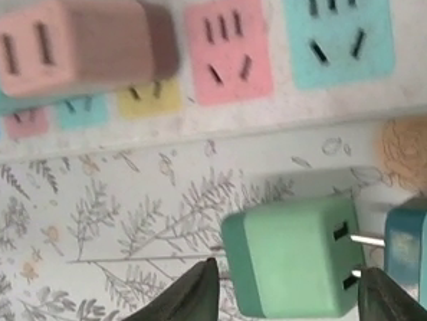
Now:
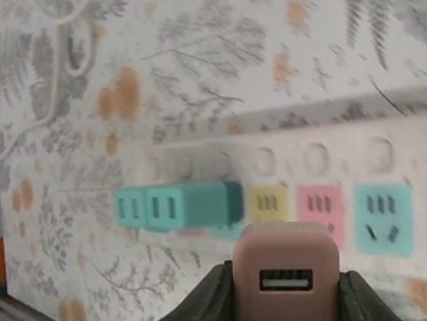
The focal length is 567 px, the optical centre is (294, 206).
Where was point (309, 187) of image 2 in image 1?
[204, 4]
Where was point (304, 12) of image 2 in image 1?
out of view
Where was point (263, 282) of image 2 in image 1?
moved
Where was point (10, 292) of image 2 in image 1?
out of view
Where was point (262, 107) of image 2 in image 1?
out of view
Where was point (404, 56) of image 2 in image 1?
out of view
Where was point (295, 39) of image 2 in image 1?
out of view
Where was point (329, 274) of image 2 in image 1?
moved
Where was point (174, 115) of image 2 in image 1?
out of view
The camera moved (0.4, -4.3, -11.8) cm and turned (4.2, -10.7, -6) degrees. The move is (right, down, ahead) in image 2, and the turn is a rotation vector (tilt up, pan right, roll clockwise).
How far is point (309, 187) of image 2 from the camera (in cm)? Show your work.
Same point in image 1: (204, 4)
Lens distortion: small
Corrected for the turn = (204, 4) rotated by (-4.2, 10.7, 6) degrees = (330, 49)
Shift in y = 49 - 187 = -138 px
Pixels from centre = 49 - 206 = -157 px
Depth = (focal length * move down - pixels from centre * move ahead) / shift = (567 * (-4.3) - (-157) * (-11.8)) / (-138) = (-2438.1 - 1852.6) / (-138) = -4290.7 / (-138) = 31.1 cm
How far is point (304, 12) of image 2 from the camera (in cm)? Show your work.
Same point in image 1: out of view, so can't triangulate
Depth by eye ≈ 34.3 cm
